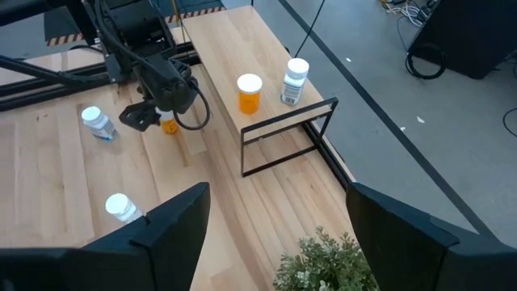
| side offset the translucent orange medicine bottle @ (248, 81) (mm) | left by 26 |
